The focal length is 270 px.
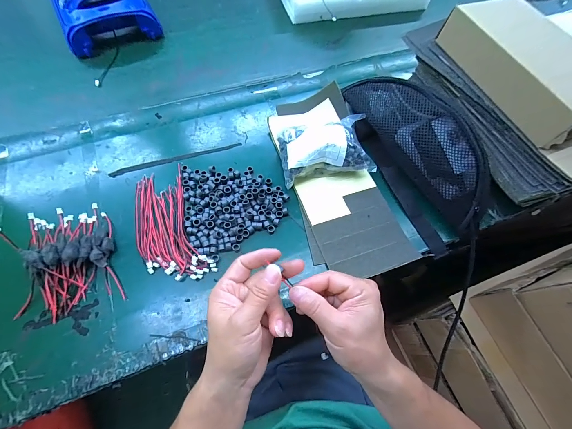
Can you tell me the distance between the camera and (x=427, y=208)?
397 mm

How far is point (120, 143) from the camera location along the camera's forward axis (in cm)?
42.9

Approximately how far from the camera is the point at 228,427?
0.781 ft

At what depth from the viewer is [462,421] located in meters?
0.280

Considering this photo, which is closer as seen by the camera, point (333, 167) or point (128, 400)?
point (333, 167)

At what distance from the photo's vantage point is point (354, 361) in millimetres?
240

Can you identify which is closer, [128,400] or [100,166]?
[100,166]

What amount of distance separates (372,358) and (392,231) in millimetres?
191

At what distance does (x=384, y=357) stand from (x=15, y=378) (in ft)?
1.240

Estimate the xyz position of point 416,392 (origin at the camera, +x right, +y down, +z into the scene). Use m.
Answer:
(0.122, 0.165, 0.252)

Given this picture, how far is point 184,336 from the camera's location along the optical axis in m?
0.313

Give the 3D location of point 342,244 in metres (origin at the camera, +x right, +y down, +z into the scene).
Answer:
(0.078, 0.040, 0.369)

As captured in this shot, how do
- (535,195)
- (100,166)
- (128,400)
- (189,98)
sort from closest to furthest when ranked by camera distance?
(535,195) < (100,166) < (189,98) < (128,400)

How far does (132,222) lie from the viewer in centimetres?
37.1

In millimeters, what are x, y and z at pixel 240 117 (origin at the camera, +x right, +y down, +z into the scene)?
(-79, -169, 470)

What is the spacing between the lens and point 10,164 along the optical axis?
0.400 meters

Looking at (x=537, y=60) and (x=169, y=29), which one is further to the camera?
(x=169, y=29)

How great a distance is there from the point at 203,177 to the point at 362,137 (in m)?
0.261

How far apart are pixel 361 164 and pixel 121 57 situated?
19.67 inches

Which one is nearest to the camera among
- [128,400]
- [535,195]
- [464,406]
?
[535,195]

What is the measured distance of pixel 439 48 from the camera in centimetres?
42.9

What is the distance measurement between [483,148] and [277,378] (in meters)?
0.472

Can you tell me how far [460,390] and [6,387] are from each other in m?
0.704
